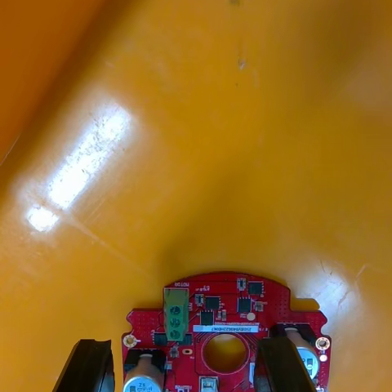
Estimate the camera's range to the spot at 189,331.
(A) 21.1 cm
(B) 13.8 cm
(B) 13.8 cm
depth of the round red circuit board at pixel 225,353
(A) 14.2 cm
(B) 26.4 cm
(A) 14.2 cm
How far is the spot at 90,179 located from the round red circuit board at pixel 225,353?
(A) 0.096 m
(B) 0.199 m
(A) 0.096 m
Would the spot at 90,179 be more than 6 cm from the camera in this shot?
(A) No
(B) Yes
(B) Yes
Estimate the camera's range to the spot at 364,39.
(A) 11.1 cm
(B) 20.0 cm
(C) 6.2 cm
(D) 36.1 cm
(A) 11.1 cm
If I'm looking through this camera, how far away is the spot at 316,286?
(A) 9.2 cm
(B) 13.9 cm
(B) 13.9 cm
